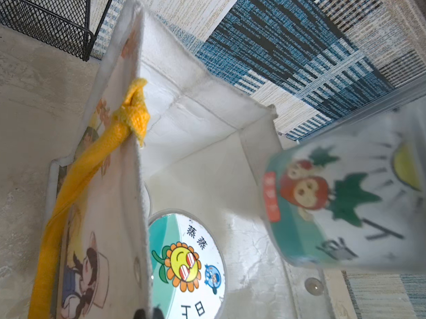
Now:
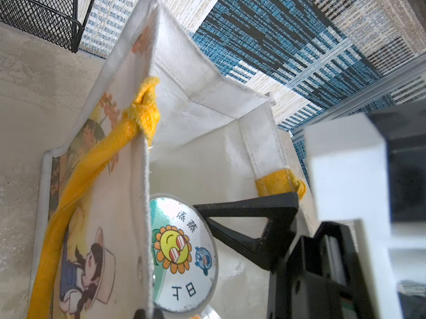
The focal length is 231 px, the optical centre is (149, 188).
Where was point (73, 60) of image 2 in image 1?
[83, 66]
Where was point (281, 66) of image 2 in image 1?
[291, 77]
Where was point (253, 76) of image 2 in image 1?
[262, 85]
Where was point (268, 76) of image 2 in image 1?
[277, 85]
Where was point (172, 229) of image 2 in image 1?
[182, 245]
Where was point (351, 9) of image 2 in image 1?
[364, 22]
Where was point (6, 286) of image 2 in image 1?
[11, 293]
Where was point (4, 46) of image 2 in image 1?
[16, 52]
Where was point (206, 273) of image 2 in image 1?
[215, 292]
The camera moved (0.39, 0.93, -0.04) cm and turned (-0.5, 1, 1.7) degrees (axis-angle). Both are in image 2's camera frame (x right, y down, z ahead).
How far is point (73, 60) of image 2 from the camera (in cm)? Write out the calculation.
In image 1: (83, 66)
Lens distortion: small, but non-square pixels can throw off triangulation
Depth ~ 40.6 cm
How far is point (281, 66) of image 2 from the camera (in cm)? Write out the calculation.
In image 1: (291, 77)
Lens distortion: small, but non-square pixels can throw off triangulation
Depth ~ 55.2 cm
